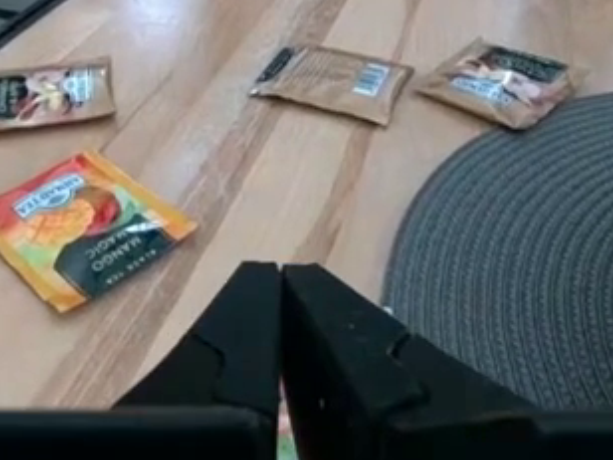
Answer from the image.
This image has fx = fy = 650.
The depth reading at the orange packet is 10 inches.
